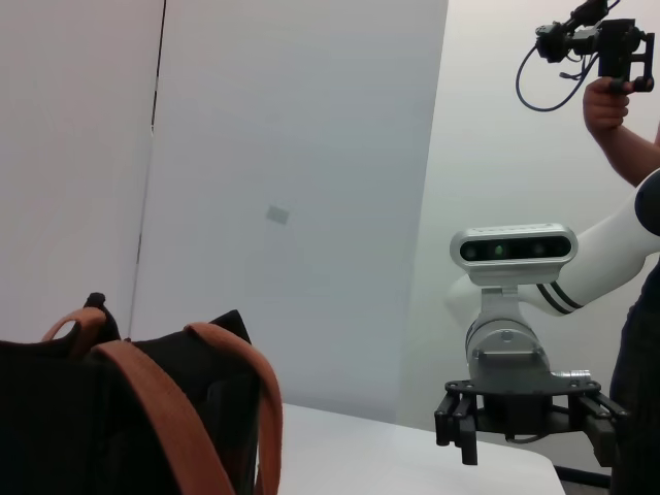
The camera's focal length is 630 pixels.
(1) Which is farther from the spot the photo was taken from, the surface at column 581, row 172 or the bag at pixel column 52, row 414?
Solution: the surface at column 581, row 172
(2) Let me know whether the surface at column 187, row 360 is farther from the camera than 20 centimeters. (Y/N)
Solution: Y
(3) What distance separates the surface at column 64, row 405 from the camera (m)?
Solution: 0.22 meters
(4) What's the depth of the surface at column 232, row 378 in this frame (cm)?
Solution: 35 centimeters
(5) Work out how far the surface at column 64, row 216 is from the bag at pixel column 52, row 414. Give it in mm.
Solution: 574 millimeters
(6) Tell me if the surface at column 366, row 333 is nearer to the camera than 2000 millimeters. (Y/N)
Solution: Y
